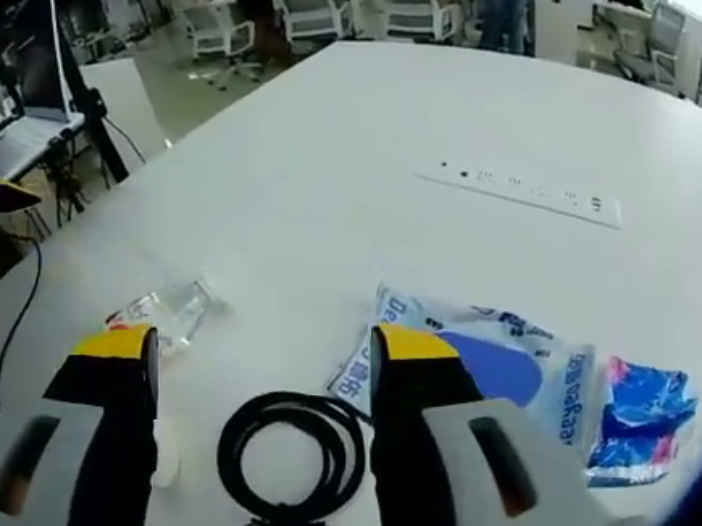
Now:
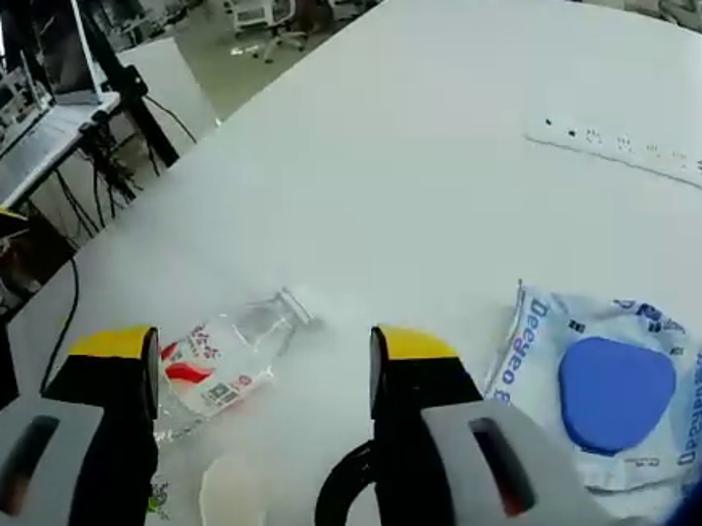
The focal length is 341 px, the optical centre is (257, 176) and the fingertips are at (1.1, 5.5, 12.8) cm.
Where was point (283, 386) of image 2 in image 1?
[195, 352]
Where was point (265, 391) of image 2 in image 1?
[182, 355]
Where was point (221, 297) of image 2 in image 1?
[155, 286]
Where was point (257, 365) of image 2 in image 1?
[176, 330]
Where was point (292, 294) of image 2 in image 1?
[205, 281]
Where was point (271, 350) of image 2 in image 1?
[187, 321]
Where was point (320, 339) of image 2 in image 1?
[225, 317]
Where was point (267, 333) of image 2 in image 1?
[184, 309]
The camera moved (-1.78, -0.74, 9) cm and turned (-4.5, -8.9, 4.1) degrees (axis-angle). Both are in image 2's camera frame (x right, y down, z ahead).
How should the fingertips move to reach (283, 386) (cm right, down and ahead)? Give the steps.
Match in image 1: (195, 352)
Lens distortion: too large to triangulate
Depth: about 20.9 cm
Right of the camera: about 1.9 cm
Down from the camera: about 15.0 cm
Offset = (right, down, depth) - fingertips = (1.9, 15.0, 20.9) - (1.1, 5.5, 12.8) = (0.8, 9.5, 8.1) cm
Is that point where the fingertips would close? no
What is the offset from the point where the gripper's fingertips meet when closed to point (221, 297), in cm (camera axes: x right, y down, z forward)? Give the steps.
Match in image 1: (155, 286)
Lens distortion: too large to triangulate
Depth: about 29.6 cm
Right of the camera: about -3.2 cm
Down from the camera: about 11.1 cm
Offset = (right, down, depth) - fingertips = (-3.2, 11.1, 29.6) - (1.1, 5.5, 12.8) = (-4.3, 5.6, 16.8) cm
Is that point where the fingertips would close? no
